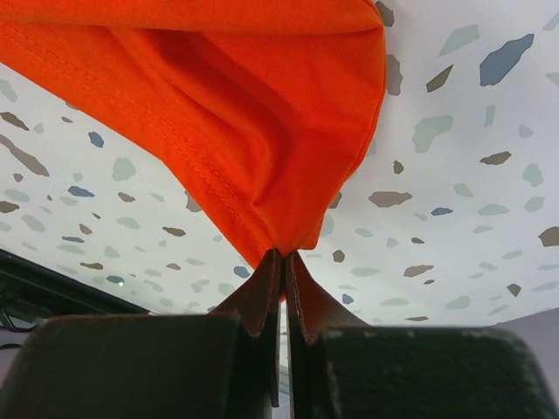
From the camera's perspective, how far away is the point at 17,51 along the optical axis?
0.476ft

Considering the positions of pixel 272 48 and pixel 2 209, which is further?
pixel 2 209

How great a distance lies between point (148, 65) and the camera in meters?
0.14

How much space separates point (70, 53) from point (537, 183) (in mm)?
229

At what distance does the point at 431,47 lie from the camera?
0.430ft

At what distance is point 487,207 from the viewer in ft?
0.62

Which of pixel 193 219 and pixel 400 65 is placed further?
pixel 193 219

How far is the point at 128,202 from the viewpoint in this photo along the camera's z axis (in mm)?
214

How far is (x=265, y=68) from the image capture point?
142 millimetres

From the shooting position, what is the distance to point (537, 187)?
0.572 feet

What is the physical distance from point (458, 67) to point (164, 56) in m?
0.12

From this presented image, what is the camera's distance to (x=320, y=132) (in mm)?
156

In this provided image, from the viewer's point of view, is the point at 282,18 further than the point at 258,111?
No

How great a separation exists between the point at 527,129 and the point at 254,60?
12.4 cm

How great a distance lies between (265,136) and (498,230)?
148 mm

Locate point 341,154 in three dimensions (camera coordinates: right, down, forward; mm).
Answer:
(25, -28, 156)

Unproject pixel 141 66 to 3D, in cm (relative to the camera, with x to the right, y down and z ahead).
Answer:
(-6.1, -6.3, 14.4)
